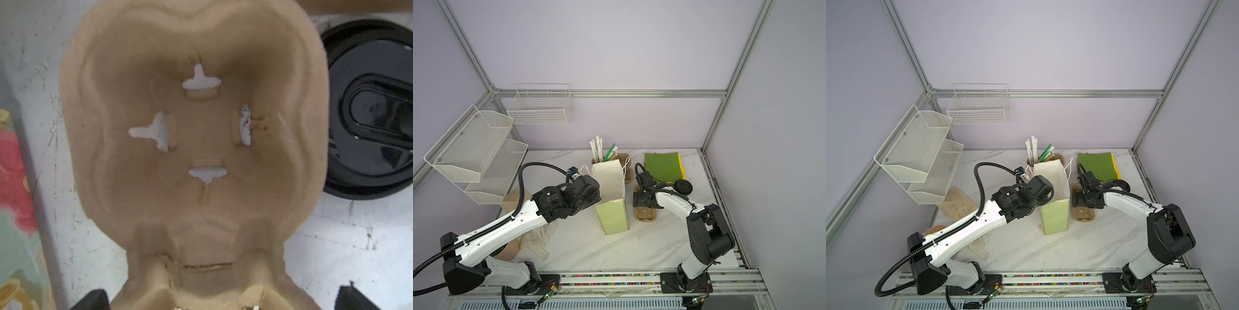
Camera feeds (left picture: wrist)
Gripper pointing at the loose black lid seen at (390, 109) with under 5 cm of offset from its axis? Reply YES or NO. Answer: NO
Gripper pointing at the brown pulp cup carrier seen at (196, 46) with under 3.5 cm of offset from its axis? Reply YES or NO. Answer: NO
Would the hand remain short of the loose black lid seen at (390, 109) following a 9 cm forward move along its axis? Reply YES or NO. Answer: NO
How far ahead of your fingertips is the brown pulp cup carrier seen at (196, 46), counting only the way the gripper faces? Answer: 5.6 cm
